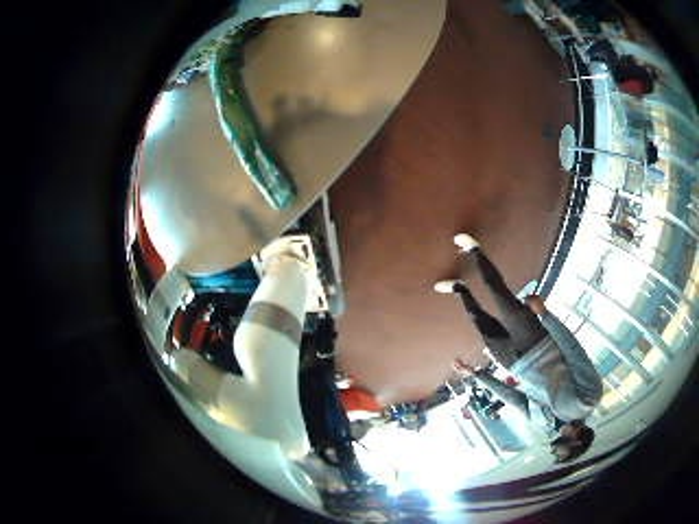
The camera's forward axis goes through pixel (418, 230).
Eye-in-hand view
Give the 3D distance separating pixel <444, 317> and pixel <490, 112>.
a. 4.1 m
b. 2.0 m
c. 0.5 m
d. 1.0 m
b
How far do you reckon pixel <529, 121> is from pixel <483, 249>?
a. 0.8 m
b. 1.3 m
b
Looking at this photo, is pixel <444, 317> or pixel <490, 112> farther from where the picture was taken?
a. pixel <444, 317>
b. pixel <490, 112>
a
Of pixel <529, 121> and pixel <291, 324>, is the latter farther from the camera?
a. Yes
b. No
b
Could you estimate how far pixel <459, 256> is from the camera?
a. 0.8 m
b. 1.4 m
b
